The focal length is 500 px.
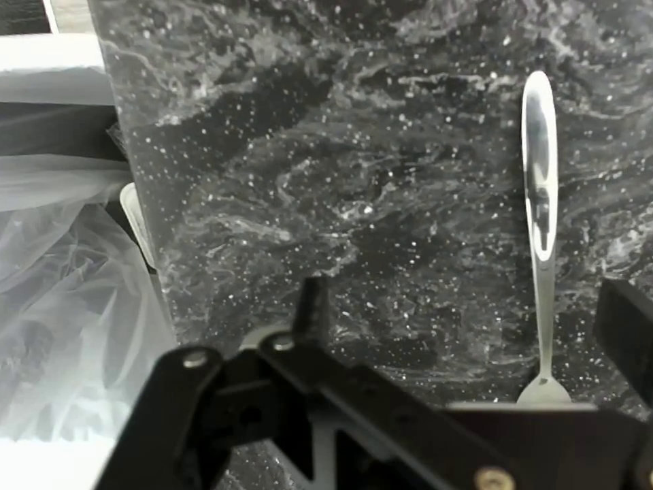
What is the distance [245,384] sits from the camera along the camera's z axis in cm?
11.3

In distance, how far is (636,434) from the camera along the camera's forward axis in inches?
3.25

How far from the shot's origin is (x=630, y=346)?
0.132 metres

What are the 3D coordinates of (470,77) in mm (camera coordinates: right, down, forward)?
(53, -62, 179)

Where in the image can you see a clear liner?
[35, 306]

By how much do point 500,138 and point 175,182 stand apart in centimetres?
13.2

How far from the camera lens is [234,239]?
0.715ft

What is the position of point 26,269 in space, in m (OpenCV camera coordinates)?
(-0.359, 0.029, 0.636)

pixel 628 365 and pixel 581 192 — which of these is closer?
pixel 628 365

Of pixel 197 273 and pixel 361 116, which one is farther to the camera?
pixel 197 273

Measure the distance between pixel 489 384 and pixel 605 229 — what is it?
0.287 ft

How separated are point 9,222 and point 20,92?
0.236 meters

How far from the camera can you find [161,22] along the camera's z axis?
0.622ft

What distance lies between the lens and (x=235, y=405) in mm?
113

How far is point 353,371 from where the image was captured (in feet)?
0.319

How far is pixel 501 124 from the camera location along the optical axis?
184 millimetres

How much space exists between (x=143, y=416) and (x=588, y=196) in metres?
0.173
